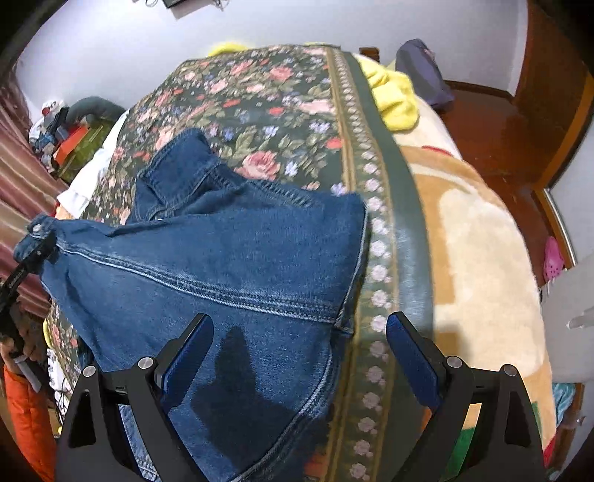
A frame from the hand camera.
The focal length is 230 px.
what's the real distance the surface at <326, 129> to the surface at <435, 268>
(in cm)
20
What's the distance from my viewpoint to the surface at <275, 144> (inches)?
10
